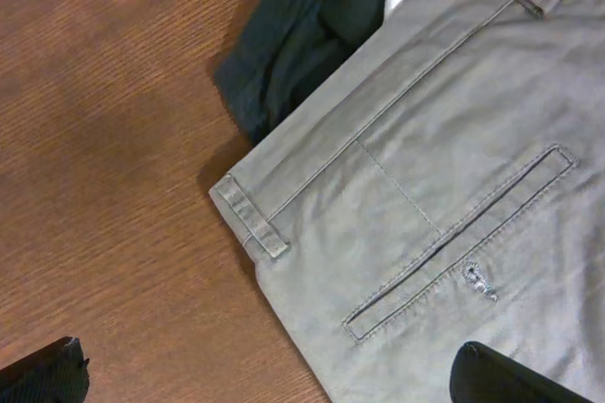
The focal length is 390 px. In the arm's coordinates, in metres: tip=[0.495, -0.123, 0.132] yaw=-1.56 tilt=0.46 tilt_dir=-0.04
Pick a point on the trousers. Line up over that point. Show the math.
Trousers: at (439, 205)
Going straight down, the gripper lands at: (263, 286)
Error right in the picture ≈ 0.090 m
Error up in the picture ≈ 0.045 m
Picture right, in the arm's axes = (cos(yaw), sin(yaw)) = (cos(-1.56), sin(-1.56)) = (0.011, -1.000)
Picture up, in the arm's axes = (-sin(yaw), cos(yaw)) = (1.000, 0.011)
Move = error right · picture right + error up · picture up = 0.090 · (0.011, -1.000) + 0.045 · (1.000, 0.011) = (0.046, -0.090) m
Target = tip + move = (0.495, -0.123) + (0.046, -0.090) = (0.541, -0.213) m
Length of the move = √(0.046² + (-0.090)²) = 0.101 m
Lined up already (within 0.02 m)? 0.101 ≥ 0.02, so no
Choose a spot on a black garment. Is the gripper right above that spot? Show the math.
Black garment: at (303, 35)
Going straight down, the gripper lands at: (263, 286)
Error right in the picture ≈ 0.021 m
Error up in the picture ≈ 0.142 m
Picture right, in the arm's axes = (cos(yaw), sin(yaw)) = (cos(-1.56), sin(-1.56)) = (0.011, -1.000)
Picture up, in the arm's axes = (-sin(yaw), cos(yaw)) = (1.000, 0.011)
Move = error right · picture right + error up · picture up = 0.021 · (0.011, -1.000) + 0.142 · (1.000, 0.011) = (0.142, -0.019) m
Target = tip + move = (0.495, -0.123) + (0.142, -0.019) = (0.637, -0.142) m
Length of the move = √(0.142² + (-0.019)²) = 0.143 m
Lined up (within 0.02 m)? 0.143 ≥ 0.02, so no
